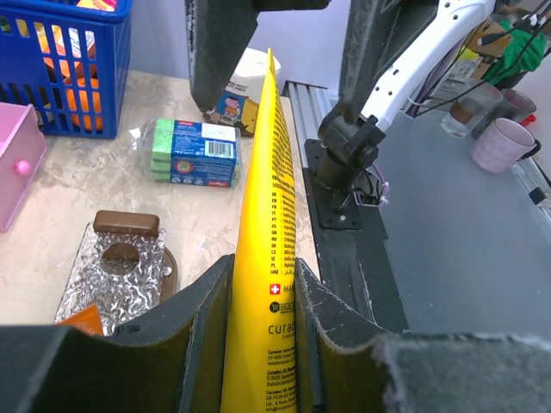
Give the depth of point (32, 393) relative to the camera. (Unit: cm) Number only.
3.0
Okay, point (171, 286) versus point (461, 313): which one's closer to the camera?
point (171, 286)
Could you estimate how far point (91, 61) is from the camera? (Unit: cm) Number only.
40.9
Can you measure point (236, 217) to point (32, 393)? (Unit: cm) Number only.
46.9
